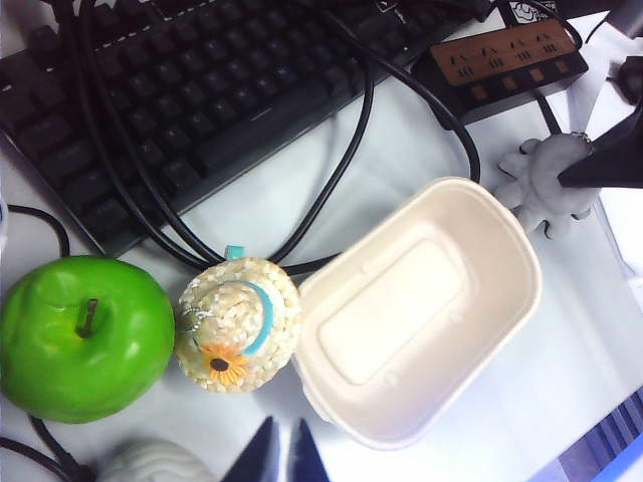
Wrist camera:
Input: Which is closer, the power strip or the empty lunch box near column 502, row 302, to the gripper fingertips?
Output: the empty lunch box
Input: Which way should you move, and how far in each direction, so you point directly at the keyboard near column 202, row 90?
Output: left by 7.7 cm / up by 2.1 cm
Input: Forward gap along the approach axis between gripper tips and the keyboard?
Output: 24.5 cm
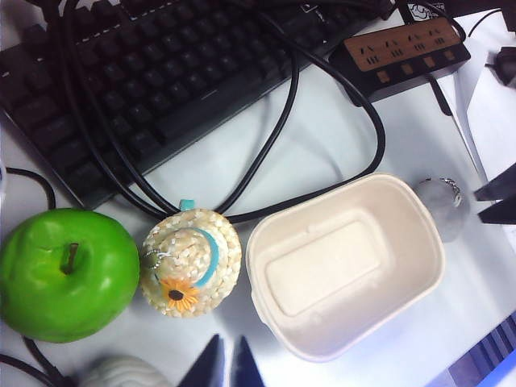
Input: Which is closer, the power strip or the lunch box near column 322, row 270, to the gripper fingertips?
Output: the lunch box
